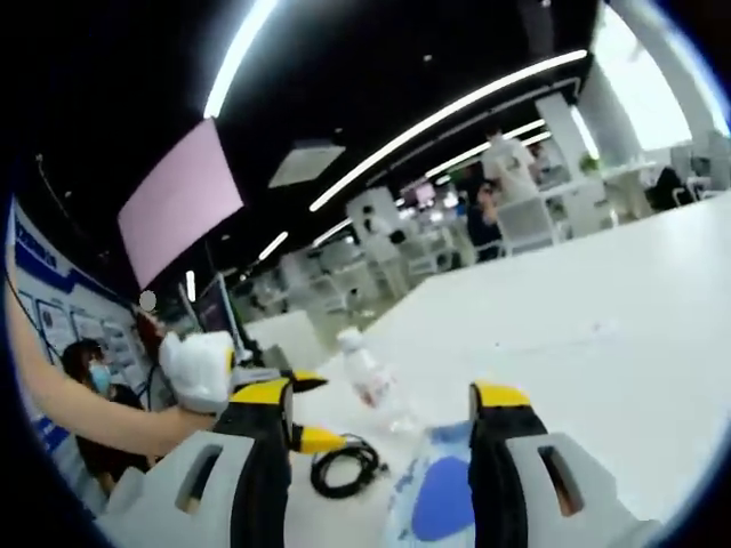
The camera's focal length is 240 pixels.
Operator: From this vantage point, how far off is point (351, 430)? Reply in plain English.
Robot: Along the camera's viewing axis, point (351, 430) is 0.36 meters out.
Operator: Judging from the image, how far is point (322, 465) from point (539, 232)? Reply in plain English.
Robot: The 3D distance between point (322, 465) and point (539, 232) comes to 2.08 meters.
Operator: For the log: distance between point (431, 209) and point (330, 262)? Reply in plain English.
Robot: The straight-line distance between point (431, 209) and point (330, 262) is 2.40 meters.
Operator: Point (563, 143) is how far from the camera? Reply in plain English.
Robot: Seen from the camera, point (563, 143) lies at a depth of 3.29 meters.
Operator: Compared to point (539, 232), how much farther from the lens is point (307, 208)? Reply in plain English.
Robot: Behind point (539, 232), at a greater camera distance, sits point (307, 208), by 3.34 meters.
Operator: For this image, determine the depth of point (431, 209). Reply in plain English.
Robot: The distance between the camera and point (431, 209) comes out to 3.57 meters.
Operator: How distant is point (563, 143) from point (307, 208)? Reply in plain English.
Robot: The segment joining point (307, 208) and point (563, 143) has a length of 5.75 meters.
